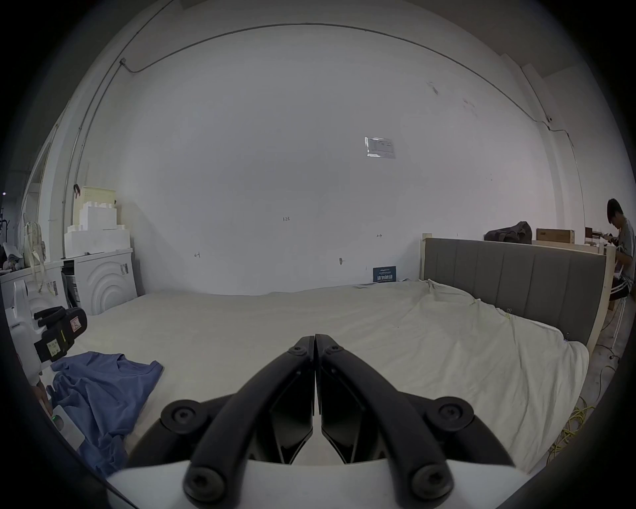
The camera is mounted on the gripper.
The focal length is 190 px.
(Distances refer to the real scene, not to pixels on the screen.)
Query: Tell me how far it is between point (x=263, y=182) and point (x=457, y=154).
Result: about 1.625 m
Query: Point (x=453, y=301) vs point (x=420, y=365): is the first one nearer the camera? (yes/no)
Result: no
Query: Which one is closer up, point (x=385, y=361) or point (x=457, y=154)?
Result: point (x=385, y=361)
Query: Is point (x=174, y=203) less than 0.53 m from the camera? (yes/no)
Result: no
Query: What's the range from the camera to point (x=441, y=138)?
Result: about 1.174 m
